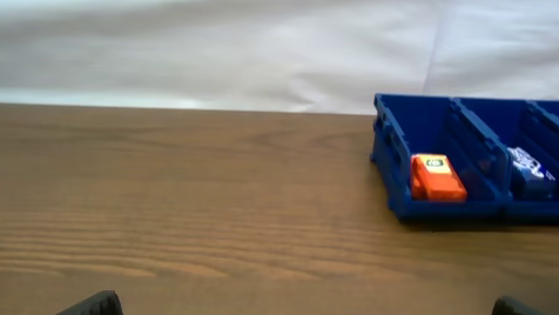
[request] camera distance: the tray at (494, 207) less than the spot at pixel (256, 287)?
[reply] no
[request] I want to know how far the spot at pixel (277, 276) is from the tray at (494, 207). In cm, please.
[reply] The distance is about 21.8 centimeters.
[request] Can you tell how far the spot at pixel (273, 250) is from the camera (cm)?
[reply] 34.3 centimeters.
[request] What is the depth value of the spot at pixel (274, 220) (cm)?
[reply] I'd estimate 38.1 centimeters.
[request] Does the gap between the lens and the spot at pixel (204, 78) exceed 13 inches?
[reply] yes
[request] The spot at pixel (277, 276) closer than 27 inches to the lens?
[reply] yes
